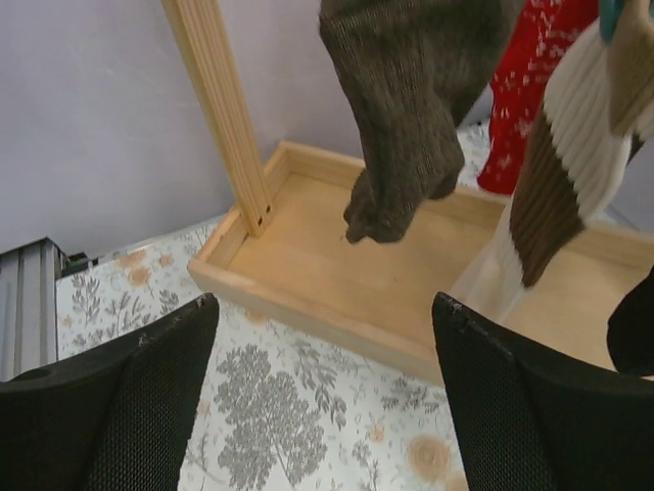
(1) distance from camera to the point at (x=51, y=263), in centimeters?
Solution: 54.9
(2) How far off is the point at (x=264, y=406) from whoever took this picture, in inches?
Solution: 16.4
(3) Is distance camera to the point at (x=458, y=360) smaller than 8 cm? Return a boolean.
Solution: false
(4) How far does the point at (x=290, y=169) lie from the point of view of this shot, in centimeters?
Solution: 59.6
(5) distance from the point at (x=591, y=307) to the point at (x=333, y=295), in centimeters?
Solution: 29.2
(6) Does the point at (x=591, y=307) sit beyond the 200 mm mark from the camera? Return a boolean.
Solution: true
